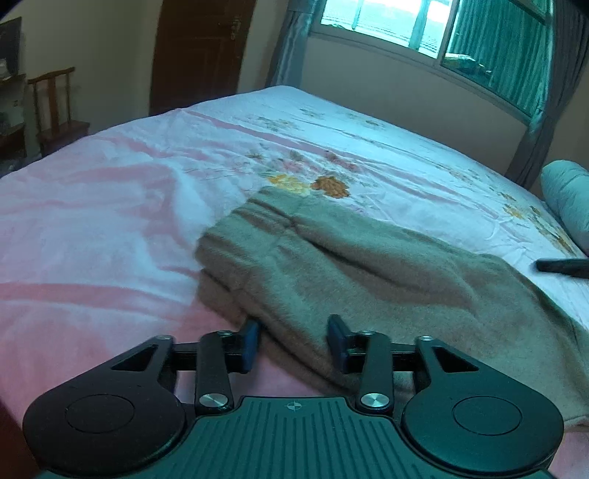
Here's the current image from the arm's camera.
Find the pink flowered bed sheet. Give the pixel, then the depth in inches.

column 109, row 229, 8.3 inches

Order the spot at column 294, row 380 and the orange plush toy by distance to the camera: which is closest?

I don't see an orange plush toy.

